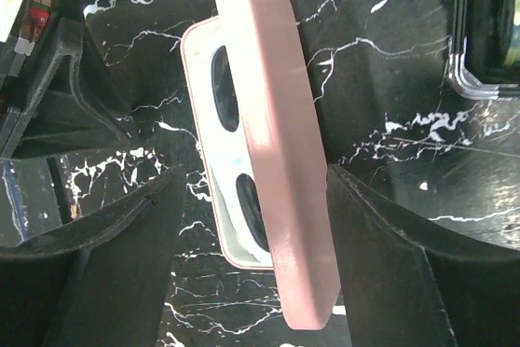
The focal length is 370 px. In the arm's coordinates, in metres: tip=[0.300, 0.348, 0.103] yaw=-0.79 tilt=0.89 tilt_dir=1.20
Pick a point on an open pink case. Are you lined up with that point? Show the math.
Open pink case: pixel (272, 132)
Spot straight below the gripper: (255, 175)
Error right in the picture ≈ 0.008 m
Error up in the picture ≈ 0.018 m
Picture right, in the arm's axes = (cos(yaw), sin(yaw)) = (cos(-0.79), sin(-0.79)) = (0.704, -0.710)
Picture up, in the arm's axes = (-sin(yaw), cos(yaw)) = (0.710, 0.704)
Move = error right × picture right + error up × picture up = 0.008 × (0.704, -0.710) + 0.018 × (0.710, 0.704) = (0.018, 0.007) m
Target = tip + move = (0.300, 0.348) + (0.018, 0.007) = (0.318, 0.355) m
Length of the move = √(0.018² + 0.007²) = 0.019 m
Lined up (within 0.02 m)? 0.019 < 0.02, so yes
